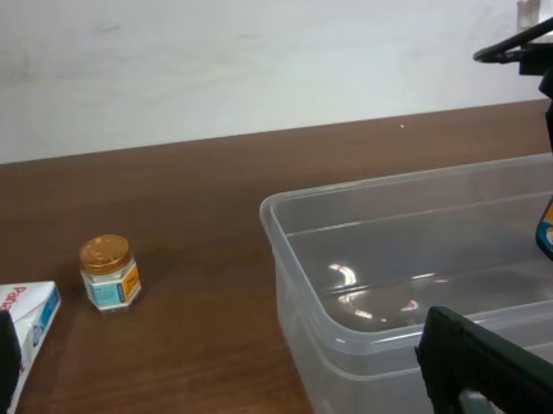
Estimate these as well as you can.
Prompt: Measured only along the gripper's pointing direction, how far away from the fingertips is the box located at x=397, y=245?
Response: Approx. 198 millimeters.

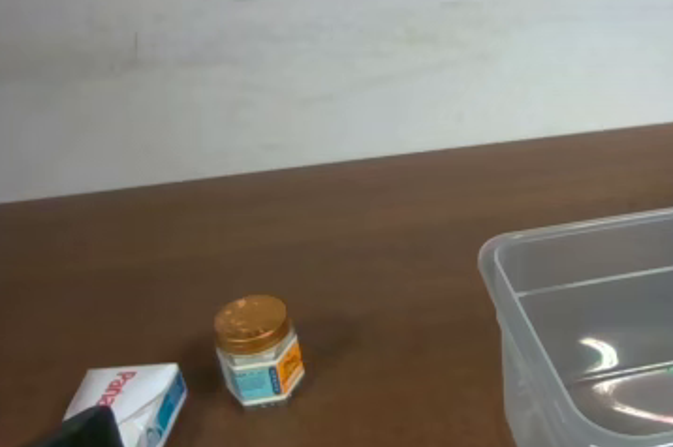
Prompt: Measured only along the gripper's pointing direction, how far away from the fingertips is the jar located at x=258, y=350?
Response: Approx. 185 millimeters.

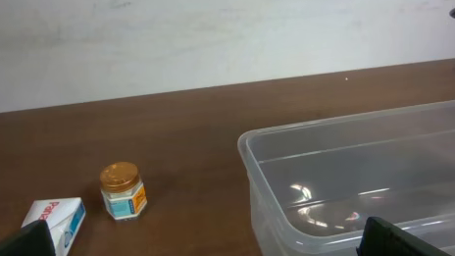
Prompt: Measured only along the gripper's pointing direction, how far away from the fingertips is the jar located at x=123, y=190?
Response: Approx. 185 millimeters.

